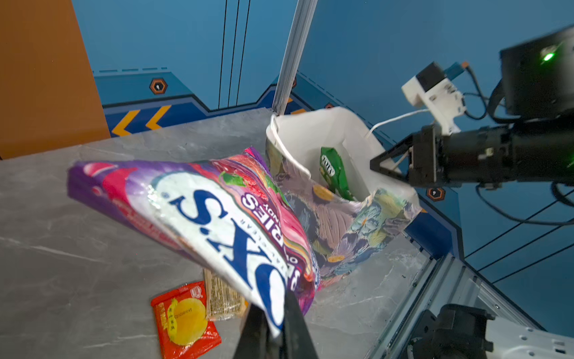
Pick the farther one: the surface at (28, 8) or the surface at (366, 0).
My answer is the surface at (366, 0).
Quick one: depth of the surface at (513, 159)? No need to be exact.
Estimated at 231 millimetres.
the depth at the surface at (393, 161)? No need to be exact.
It's 344 millimetres away.
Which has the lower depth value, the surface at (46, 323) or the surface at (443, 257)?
The surface at (46, 323), by the look of it.
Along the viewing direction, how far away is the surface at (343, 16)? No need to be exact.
About 658 millimetres from the camera.
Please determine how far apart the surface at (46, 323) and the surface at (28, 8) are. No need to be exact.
About 482 millimetres, straight-line.
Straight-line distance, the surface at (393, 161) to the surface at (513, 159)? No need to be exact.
They're about 129 millimetres apart.
